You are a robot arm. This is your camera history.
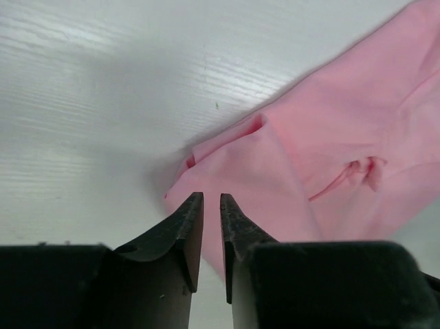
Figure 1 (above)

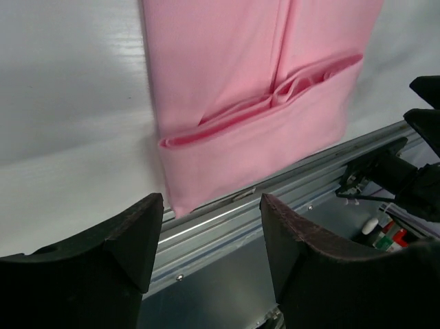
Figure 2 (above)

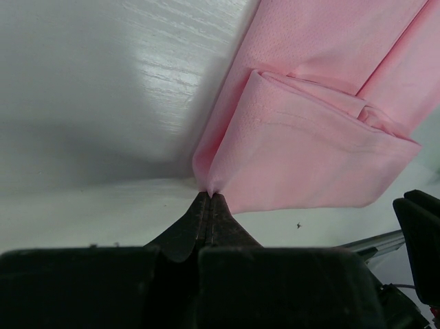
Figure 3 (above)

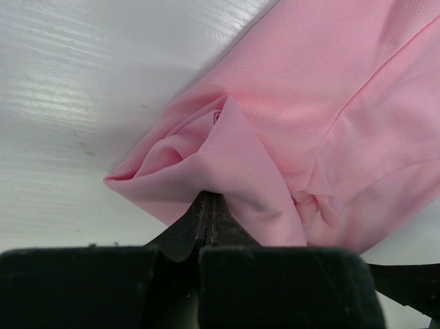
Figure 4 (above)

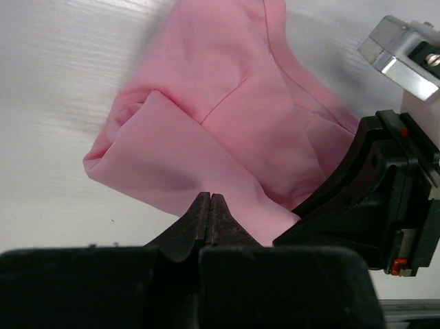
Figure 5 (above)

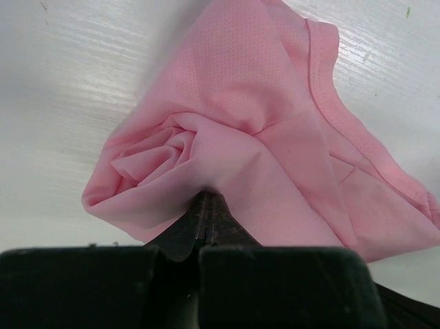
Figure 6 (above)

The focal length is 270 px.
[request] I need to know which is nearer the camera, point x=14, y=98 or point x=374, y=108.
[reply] point x=14, y=98
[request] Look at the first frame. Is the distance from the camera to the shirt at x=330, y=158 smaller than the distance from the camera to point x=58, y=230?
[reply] nope
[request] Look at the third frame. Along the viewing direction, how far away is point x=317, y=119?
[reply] ~161 mm
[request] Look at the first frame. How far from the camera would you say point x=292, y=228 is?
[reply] ~248 mm
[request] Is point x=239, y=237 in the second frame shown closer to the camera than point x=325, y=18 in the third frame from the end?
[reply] nope
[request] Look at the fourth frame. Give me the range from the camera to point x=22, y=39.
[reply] ~114 mm
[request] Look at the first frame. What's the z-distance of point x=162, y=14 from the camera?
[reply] ~174 mm
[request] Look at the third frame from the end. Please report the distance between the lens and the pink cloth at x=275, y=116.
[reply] ~159 mm
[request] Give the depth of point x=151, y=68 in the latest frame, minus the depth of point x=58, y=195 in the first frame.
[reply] -50 mm
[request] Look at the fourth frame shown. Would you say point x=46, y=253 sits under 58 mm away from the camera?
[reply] yep
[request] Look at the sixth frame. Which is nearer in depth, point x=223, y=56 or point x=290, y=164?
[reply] point x=223, y=56
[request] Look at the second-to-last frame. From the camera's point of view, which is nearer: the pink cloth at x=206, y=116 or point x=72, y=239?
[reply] the pink cloth at x=206, y=116
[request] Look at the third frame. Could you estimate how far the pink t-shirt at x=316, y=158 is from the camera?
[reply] ~190 mm
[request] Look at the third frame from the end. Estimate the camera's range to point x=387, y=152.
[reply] ~201 mm
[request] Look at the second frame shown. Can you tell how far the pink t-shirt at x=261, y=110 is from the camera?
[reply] ~228 mm
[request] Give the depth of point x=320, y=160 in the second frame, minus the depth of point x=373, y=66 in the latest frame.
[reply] 223 mm
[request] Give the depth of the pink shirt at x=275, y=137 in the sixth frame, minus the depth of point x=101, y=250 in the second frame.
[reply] 81 mm
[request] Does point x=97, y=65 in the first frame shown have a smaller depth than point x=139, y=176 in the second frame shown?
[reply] yep
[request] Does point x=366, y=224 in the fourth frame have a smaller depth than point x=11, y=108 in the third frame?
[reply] nope
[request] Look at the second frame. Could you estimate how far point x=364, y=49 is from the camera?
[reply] ~278 mm
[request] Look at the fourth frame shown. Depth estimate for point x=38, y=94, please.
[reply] ~126 mm
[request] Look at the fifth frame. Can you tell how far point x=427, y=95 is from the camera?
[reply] ~136 mm
